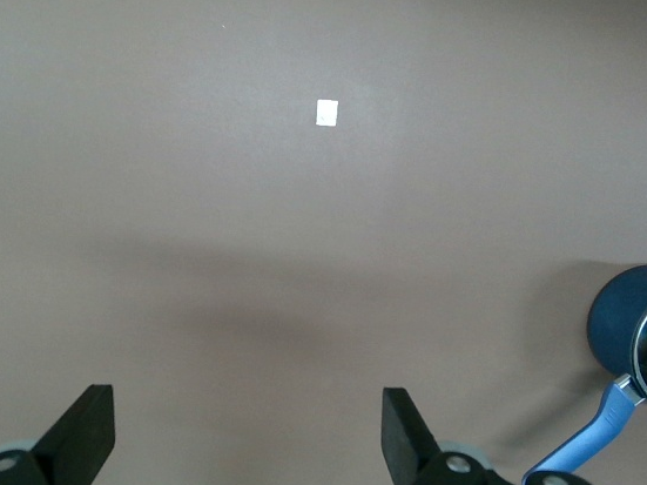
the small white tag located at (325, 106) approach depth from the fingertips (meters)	0.403
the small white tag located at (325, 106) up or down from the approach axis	up
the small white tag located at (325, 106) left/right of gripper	right
